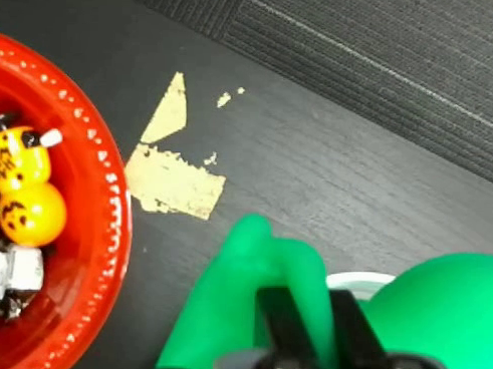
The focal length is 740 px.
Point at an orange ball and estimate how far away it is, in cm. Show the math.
Pixel: (30, 209)
Opposite edges: (1, 225), (65, 207)
Span in pixels = √((65 − 1)² + (225 − 207)²) = 66 px
Real span ≈ 2.9 cm
Depth = focal length × real span ÷ span in pixels = 740 × 2.9 ÷ 66 = 32.5 cm
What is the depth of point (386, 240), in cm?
38.0
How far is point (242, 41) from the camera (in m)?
1.183
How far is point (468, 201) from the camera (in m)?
0.387
